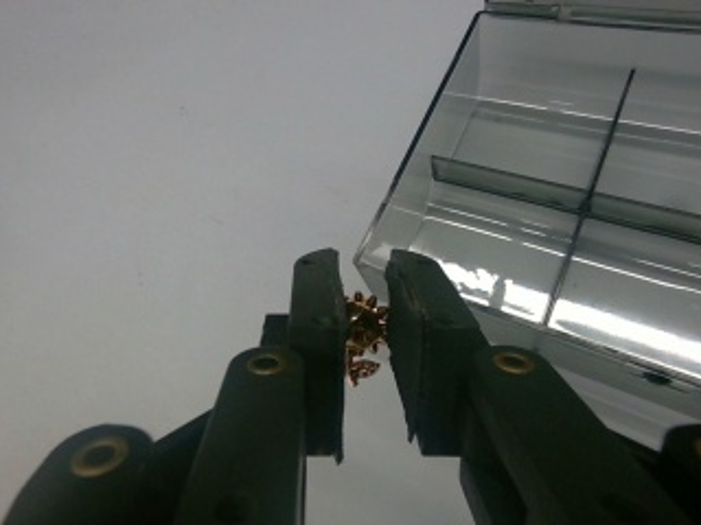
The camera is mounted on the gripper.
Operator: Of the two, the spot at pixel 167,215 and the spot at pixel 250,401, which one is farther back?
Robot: spot at pixel 167,215
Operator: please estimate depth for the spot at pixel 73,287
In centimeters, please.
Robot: 24.3
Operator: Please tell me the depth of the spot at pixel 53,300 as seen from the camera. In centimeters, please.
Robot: 24.2
